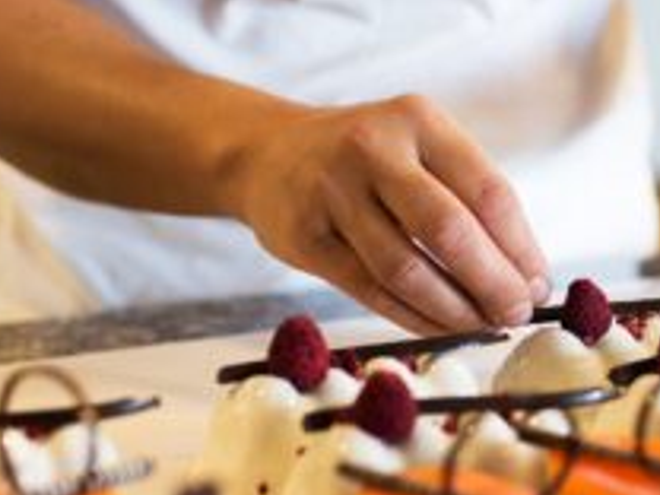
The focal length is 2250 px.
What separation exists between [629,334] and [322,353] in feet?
0.65

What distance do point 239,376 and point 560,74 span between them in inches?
26.9

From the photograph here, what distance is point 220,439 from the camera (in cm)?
117

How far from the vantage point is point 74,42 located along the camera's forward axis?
1.43 meters

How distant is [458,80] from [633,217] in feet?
0.72

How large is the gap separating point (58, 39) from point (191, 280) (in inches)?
14.0

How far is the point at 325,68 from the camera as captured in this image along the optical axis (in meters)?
1.70

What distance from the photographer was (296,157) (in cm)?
125

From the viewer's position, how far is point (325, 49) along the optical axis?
5.55 ft

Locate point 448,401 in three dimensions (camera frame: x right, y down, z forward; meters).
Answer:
(0.06, 0.07, 1.07)

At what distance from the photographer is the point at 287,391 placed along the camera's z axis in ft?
3.78

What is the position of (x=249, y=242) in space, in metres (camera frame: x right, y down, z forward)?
(-0.06, 0.00, 1.74)

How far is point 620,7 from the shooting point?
185 cm

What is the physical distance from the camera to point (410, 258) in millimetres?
1217

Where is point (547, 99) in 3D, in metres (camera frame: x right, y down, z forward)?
(0.17, -0.12, 1.80)

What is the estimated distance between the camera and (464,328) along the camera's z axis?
1.26 meters
